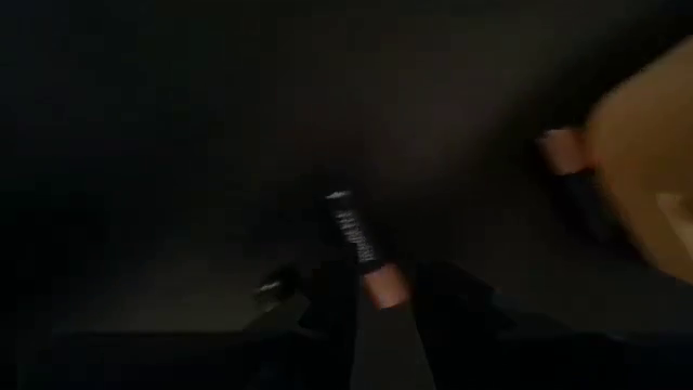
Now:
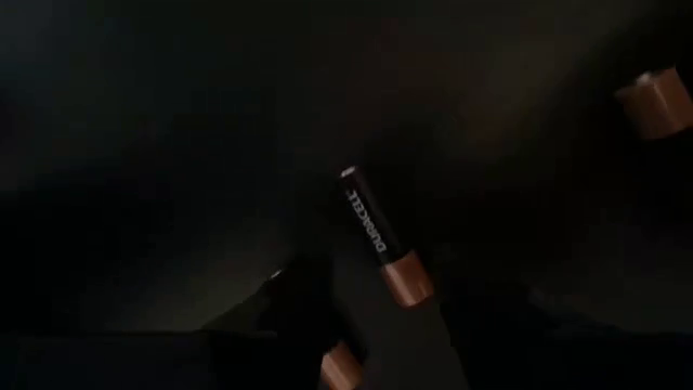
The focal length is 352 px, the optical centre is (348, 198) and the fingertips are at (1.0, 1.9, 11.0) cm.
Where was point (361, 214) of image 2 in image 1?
[351, 229]
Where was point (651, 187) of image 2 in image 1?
[552, 212]
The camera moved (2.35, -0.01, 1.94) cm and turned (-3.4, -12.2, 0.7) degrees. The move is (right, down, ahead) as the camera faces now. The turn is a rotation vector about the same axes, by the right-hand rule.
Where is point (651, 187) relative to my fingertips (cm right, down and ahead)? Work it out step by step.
Match in image 1: (552, 212)
Lens distortion: small, but the parallax is too slight for a reliable depth
Depth by eye: about 11.9 cm
Right of the camera: about 10.4 cm
Down from the camera: about -0.3 cm
Offset = (right, down, depth) - fingertips = (10.4, -0.3, 11.9) - (1.0, 1.9, 11.0) = (9.4, -2.2, 0.9) cm
Between the fingers? no
